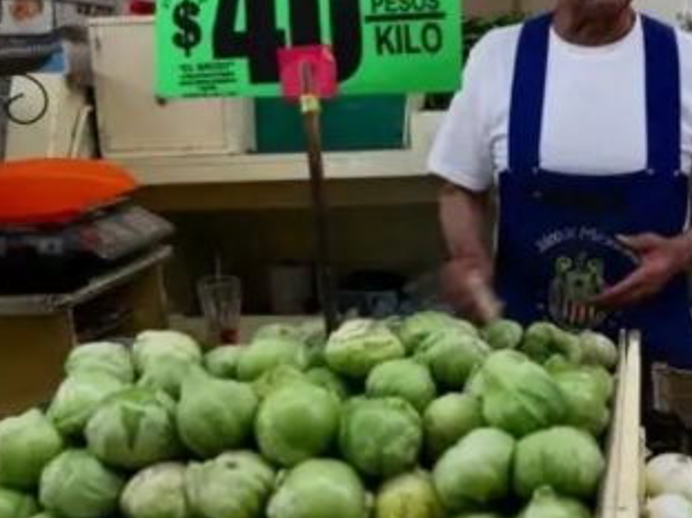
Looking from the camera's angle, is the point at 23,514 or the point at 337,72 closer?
the point at 23,514

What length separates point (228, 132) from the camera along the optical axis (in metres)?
3.58

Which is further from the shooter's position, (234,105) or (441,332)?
(234,105)

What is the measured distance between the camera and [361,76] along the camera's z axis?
1.67 meters

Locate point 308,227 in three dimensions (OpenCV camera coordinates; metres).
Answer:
(-0.13, -0.11, 4.52)

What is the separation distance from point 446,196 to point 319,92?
898mm

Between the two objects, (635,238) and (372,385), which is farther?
(635,238)

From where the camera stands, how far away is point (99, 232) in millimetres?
3012

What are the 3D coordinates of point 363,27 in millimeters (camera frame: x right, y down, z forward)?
(23, -298, 1687)

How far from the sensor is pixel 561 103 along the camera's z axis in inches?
89.4

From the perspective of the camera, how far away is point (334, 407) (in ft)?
3.54

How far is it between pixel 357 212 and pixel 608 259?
2.30 metres

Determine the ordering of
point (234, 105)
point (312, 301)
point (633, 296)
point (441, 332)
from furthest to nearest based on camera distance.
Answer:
1. point (312, 301)
2. point (234, 105)
3. point (633, 296)
4. point (441, 332)

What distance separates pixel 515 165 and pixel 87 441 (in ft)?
4.43

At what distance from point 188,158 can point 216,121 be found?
0.13m

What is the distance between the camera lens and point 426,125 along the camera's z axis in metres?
3.45

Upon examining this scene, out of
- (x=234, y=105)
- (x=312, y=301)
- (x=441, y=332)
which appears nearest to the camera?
(x=441, y=332)

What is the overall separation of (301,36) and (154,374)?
68cm

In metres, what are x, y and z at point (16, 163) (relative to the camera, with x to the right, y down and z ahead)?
(-0.80, -0.23, 3.13)

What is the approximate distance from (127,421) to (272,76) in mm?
763

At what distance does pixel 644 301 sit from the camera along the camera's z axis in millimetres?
2195

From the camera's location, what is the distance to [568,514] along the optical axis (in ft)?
3.15

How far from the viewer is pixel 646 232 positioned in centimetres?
222
